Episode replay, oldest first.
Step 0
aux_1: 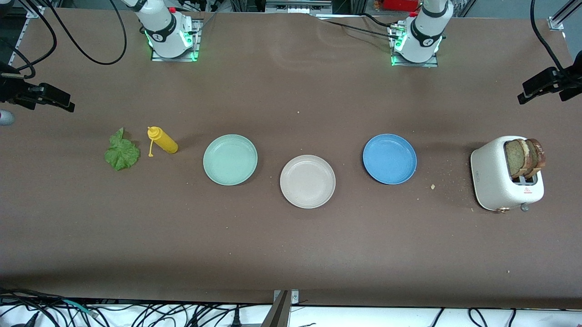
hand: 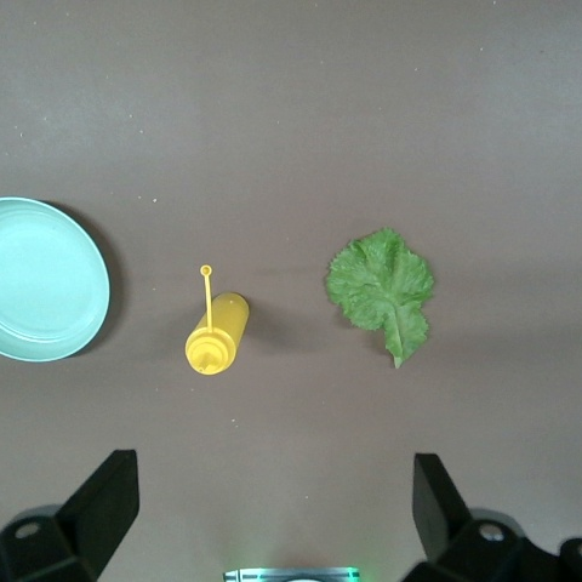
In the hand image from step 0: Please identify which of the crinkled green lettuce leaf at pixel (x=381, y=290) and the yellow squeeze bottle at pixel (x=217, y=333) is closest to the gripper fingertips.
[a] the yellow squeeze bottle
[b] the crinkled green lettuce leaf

[a]

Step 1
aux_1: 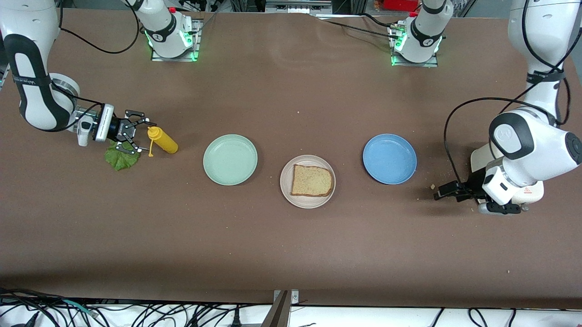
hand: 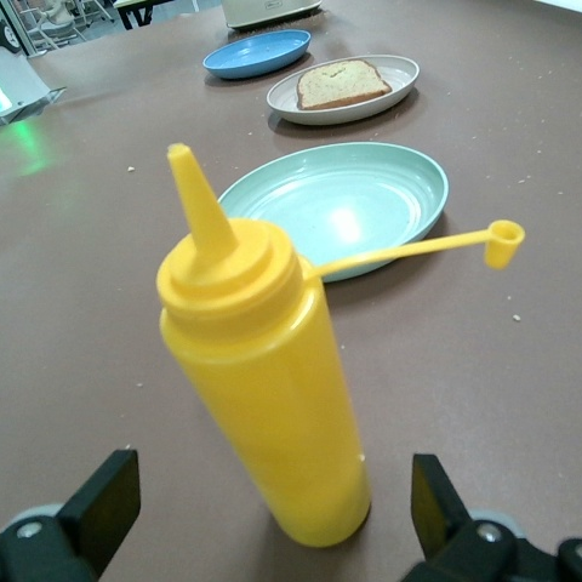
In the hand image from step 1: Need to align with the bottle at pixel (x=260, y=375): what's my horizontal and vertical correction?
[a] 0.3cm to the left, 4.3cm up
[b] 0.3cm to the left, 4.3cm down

[a]

